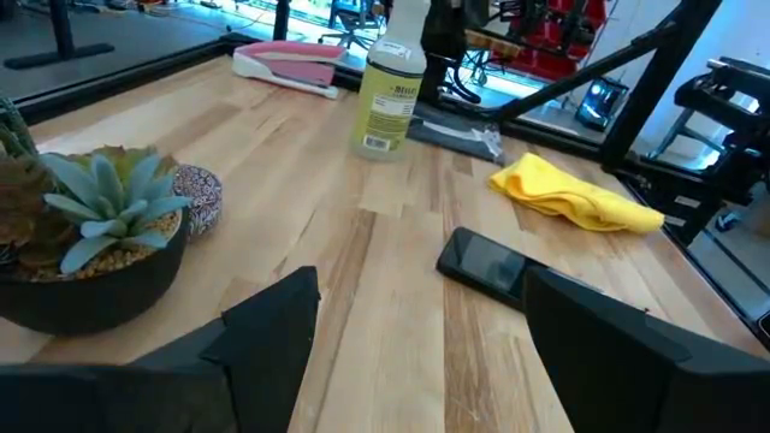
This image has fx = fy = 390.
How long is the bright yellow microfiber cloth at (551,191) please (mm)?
Around 211 mm long.
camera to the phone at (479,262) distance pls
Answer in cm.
The camera is 38.7 cm from the phone at (479,262).
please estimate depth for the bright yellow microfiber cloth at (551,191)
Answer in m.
Roughly 0.535 m from the viewpoint.
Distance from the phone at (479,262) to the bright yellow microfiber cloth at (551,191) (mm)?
Roughly 216 mm.
